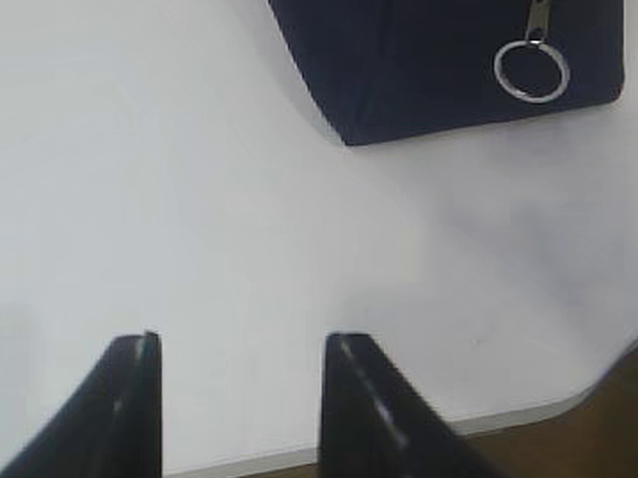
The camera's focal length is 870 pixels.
the spot at 130,159 camera depth	42.0 cm
farthest of the spot at 189,146 and the spot at 446,448	The spot at 189,146
the spot at 146,247 depth estimate	39.2 cm
the spot at 144,310 depth value	37.6 cm
nearest to cam (the spot at 374,105|the spot at 454,450)	The spot at 454,450
d(the spot at 130,159, the spot at 374,105)	12.2 cm
